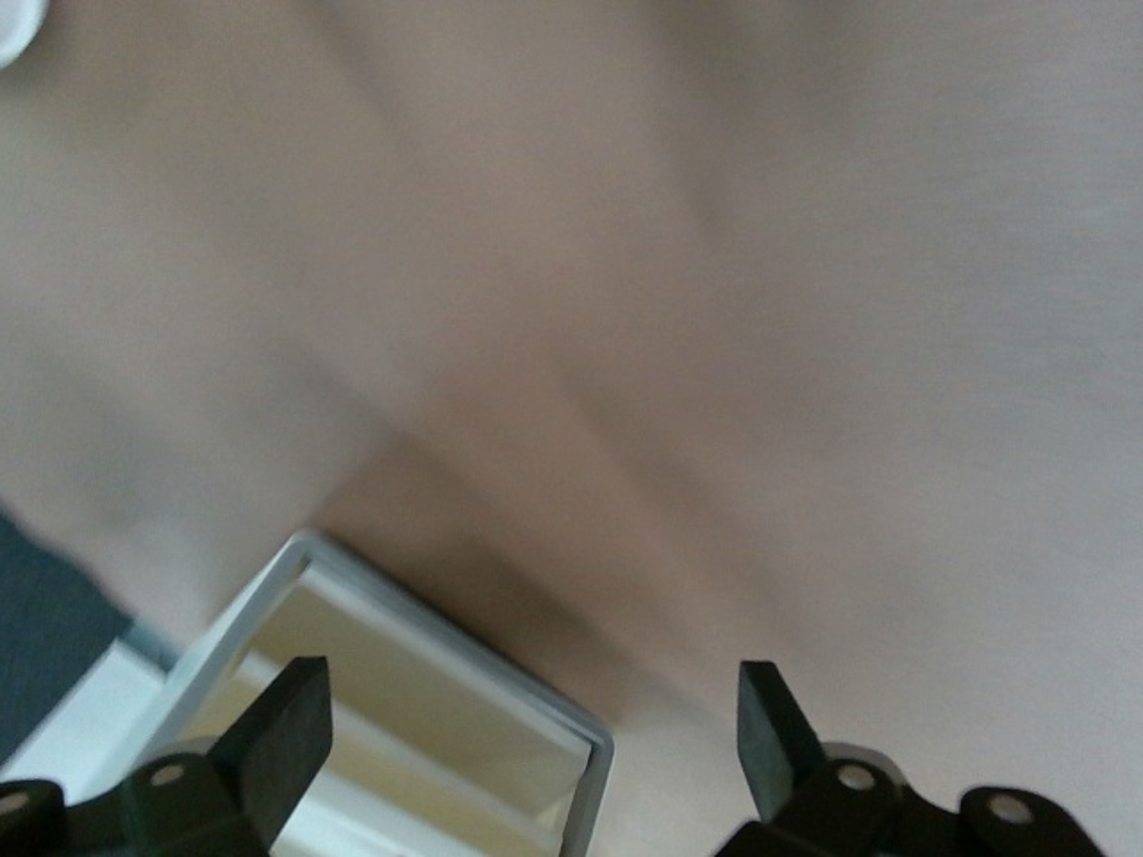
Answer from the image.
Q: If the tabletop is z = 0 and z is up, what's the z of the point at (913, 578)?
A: Approximately 0 millimetres
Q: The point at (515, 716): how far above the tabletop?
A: Approximately 22 millimetres
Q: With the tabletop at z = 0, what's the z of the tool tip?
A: Approximately 136 millimetres
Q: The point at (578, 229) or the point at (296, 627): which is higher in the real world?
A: The point at (296, 627)
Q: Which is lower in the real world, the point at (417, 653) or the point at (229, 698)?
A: The point at (417, 653)
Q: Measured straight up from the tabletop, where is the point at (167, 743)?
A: Approximately 144 millimetres
